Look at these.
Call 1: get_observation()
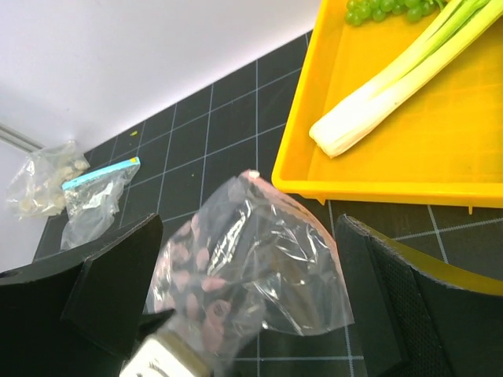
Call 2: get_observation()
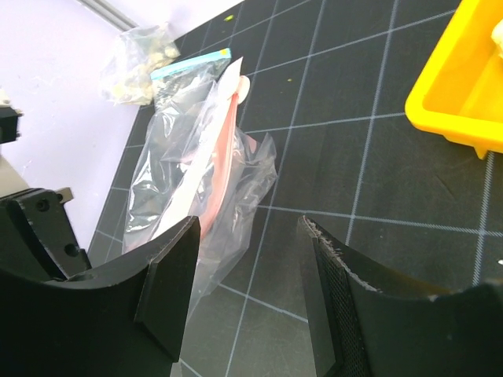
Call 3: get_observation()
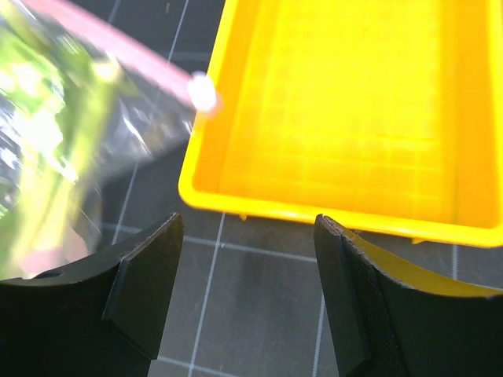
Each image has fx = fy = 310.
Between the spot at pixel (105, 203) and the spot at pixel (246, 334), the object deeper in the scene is the spot at pixel (105, 203).
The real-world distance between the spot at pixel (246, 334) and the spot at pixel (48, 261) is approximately 8 inches.
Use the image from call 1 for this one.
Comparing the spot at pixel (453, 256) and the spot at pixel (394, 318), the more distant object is the spot at pixel (453, 256).
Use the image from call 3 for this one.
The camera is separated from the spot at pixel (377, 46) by 13 inches.
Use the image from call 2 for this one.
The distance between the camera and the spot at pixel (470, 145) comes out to 9 inches.
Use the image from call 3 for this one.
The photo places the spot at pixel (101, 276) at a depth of 3 inches.
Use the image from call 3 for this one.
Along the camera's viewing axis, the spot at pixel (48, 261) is 12 inches out.
